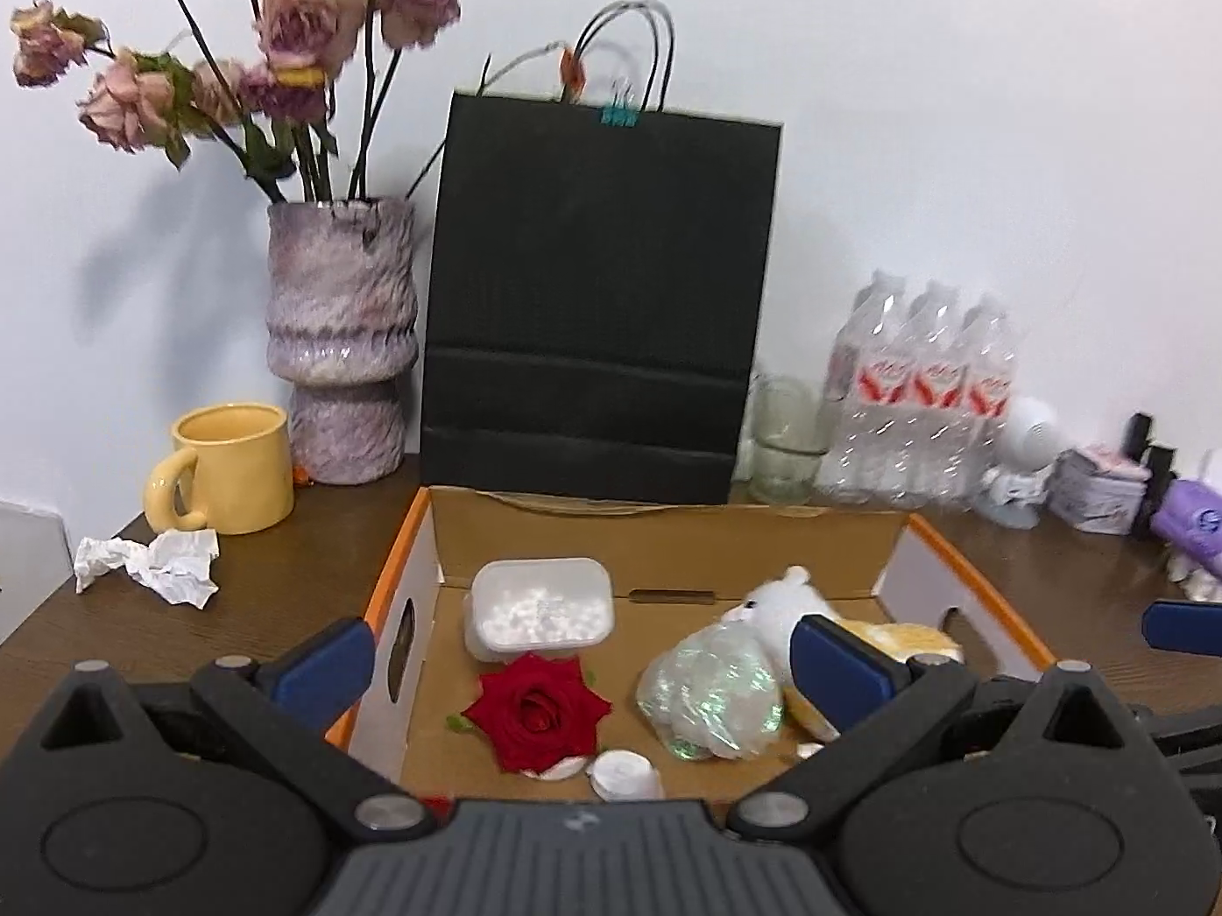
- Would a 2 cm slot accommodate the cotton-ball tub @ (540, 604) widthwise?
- no
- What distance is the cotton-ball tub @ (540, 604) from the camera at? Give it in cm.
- The cotton-ball tub @ (540, 604) sits about 29.4 cm away.
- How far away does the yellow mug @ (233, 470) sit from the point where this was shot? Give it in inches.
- Its depth is about 17.0 in.
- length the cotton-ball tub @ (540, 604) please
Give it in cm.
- It comes to about 6.9 cm.
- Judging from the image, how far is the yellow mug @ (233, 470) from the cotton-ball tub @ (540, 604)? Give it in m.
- Around 0.280 m.
